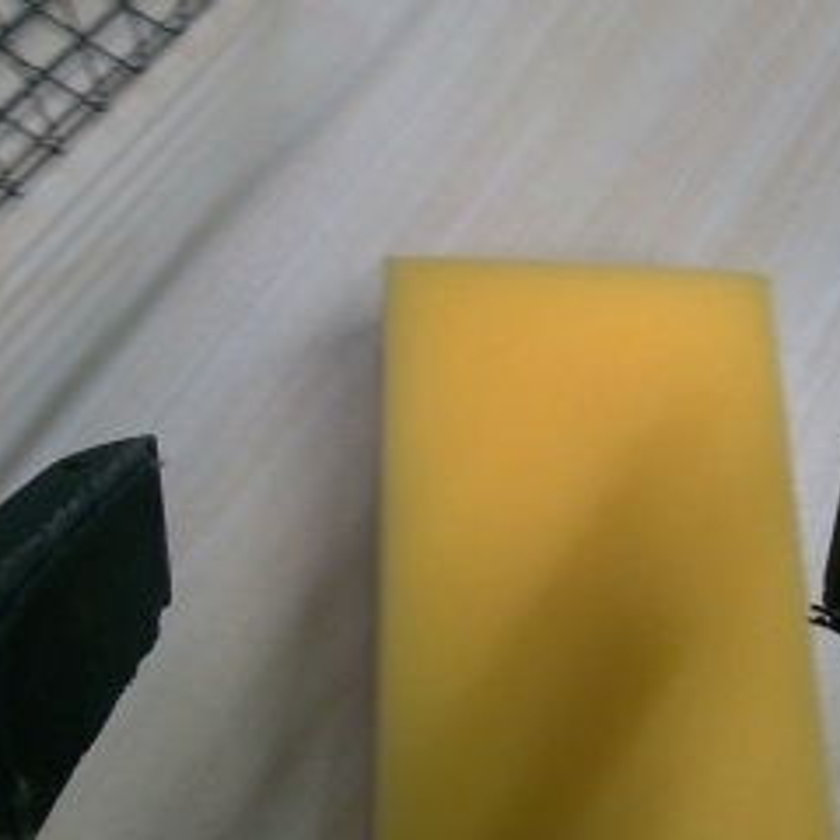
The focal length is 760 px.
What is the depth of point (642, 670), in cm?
11.4
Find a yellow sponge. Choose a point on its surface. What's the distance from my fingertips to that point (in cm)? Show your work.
Where the fingertips would meet: at (495, 470), depth: about 11.4 cm
Yellow sponge: at (596, 698), depth: about 11.3 cm
Forward = object depth - fingertip depth = 11.3 - 11.4 = -0.1 cm
Right of the fingertips: about 1.5 cm
Down from the fingertips: about 3.4 cm
Distance = sqrt(forward^2 + right^2 + down^2) = sqrt((-0.1)^2 + 1.5^2 + 3.4^2) = 3.7 cm
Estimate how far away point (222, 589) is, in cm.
14.1
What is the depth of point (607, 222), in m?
0.17
